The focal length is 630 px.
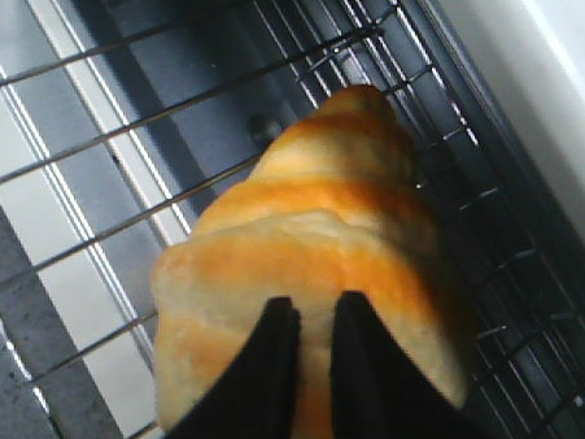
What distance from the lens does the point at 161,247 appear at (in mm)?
205

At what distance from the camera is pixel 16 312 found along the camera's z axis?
8.74 inches

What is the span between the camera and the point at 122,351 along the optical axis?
194mm

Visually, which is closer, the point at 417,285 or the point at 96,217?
the point at 417,285

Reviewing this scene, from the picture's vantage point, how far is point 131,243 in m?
0.203

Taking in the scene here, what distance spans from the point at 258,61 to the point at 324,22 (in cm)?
3.9

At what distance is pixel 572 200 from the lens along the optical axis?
0.094 m

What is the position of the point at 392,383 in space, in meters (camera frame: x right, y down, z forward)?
(0.013, 0.021, 0.085)

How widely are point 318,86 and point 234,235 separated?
5.01 inches

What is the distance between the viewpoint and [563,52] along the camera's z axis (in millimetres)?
83

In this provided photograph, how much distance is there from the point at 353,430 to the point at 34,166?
0.141m

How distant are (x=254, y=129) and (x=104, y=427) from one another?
0.114 meters

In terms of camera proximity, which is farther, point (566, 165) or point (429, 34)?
point (429, 34)

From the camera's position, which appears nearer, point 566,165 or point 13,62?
point 566,165

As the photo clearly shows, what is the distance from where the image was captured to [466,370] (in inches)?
5.08

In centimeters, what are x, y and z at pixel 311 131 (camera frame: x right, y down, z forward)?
(0.5, -2.2, 15.5)

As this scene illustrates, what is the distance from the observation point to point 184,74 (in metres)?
0.225

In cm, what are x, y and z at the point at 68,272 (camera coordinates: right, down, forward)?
(-6.6, 1.5, 19.4)

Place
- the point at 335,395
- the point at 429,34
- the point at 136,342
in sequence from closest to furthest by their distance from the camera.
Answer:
the point at 335,395, the point at 136,342, the point at 429,34

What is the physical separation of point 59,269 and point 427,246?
0.370 ft

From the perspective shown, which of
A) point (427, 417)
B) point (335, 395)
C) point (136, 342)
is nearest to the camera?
point (427, 417)

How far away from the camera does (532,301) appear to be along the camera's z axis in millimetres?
272

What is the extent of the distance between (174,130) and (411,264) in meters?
0.114
